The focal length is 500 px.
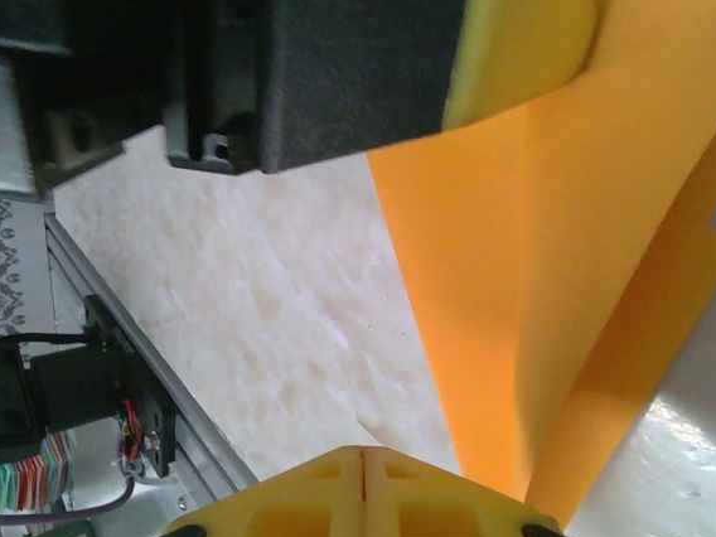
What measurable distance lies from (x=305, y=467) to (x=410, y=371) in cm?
8.3

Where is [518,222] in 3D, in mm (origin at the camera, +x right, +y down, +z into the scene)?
(40, -11, 123)

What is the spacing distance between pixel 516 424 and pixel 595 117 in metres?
0.08

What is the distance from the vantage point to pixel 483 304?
0.439 feet

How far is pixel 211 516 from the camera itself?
6.5 cm

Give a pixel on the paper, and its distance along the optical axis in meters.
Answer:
(547, 255), 0.118 meters

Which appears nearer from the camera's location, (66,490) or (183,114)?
(183,114)

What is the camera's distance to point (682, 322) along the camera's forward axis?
0.321 feet

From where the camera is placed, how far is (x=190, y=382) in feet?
1.02

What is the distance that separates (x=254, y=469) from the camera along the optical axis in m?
0.26

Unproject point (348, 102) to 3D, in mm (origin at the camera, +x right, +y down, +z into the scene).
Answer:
(-2, -29, 87)

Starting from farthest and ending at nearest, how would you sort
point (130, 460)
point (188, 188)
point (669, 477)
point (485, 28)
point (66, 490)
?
point (66, 490) > point (130, 460) > point (188, 188) > point (669, 477) > point (485, 28)

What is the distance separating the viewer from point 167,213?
0.988ft

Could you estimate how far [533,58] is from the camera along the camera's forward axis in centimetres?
9.2

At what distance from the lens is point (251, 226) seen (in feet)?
0.74

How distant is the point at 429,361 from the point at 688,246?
0.08 metres

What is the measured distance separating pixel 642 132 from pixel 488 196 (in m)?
0.04

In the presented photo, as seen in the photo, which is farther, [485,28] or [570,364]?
[570,364]
